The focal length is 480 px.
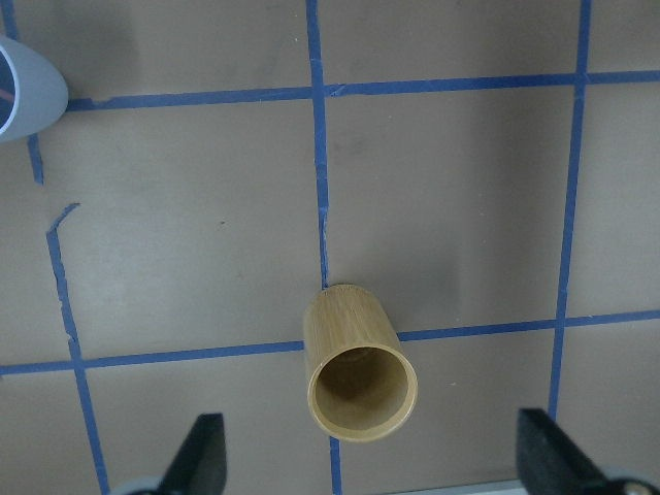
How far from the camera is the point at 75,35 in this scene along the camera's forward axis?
388 mm

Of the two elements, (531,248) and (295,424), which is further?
(295,424)

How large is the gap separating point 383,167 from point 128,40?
23.8cm

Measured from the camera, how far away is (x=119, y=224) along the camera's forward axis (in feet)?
1.41

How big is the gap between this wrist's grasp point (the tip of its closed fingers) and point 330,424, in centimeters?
21.5

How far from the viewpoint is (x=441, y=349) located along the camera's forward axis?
19.33 inches

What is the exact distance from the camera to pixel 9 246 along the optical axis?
429 mm

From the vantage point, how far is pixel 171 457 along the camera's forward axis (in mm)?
500

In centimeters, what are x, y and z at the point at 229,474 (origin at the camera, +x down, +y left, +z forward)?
(24.3, 11.0, 51.2)

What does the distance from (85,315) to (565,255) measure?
467mm

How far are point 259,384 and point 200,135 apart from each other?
0.815 ft

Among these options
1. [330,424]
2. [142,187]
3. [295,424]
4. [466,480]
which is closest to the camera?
[330,424]

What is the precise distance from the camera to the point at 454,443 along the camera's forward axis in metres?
0.52

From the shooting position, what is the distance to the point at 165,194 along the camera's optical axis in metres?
0.43

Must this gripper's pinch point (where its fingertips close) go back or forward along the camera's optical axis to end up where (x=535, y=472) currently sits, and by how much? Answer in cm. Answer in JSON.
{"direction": "back", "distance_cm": 2.8}

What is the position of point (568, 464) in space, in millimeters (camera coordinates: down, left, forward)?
(52, -56, 113)

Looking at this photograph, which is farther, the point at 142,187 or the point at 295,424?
the point at 295,424

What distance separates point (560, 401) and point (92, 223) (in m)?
0.51

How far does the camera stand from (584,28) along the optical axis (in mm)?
417

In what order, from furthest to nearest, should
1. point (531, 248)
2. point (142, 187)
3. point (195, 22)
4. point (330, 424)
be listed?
point (531, 248) → point (142, 187) → point (195, 22) → point (330, 424)

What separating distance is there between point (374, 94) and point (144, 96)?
0.20m

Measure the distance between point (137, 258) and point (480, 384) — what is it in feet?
1.20

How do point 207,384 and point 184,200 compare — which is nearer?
point 184,200

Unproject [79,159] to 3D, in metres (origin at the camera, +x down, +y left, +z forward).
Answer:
(-0.076, 0.218, 0.414)

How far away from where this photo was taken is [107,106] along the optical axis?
0.40m

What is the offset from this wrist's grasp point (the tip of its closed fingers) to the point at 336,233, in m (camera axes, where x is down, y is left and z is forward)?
(-0.071, 0.007, 0.289)

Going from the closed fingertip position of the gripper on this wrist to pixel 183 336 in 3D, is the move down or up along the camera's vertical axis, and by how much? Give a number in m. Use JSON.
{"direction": "down", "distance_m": 0.029}
